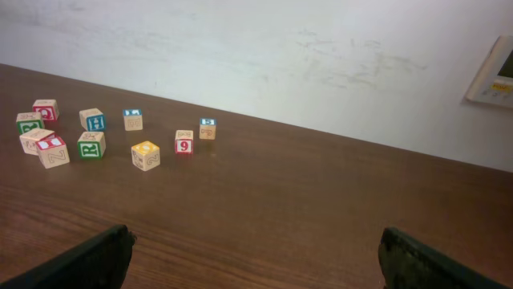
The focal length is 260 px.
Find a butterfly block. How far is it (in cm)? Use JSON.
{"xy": [145, 151], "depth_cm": 38.4}
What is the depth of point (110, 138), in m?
0.46
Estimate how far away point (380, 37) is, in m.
0.51
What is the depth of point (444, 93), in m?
0.54
